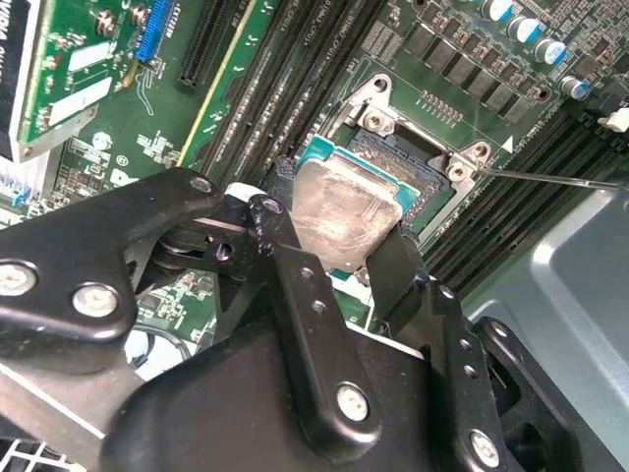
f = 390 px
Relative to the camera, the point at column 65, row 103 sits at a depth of 11.0 cm.
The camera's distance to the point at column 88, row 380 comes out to 5.6 cm.
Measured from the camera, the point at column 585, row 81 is 15.7 cm away.
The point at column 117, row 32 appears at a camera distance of 11.8 cm.
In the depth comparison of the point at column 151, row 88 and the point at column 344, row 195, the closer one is the point at column 344, row 195.
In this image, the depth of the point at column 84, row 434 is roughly 5.1 cm.
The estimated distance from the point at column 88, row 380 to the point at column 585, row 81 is 19.5 cm.
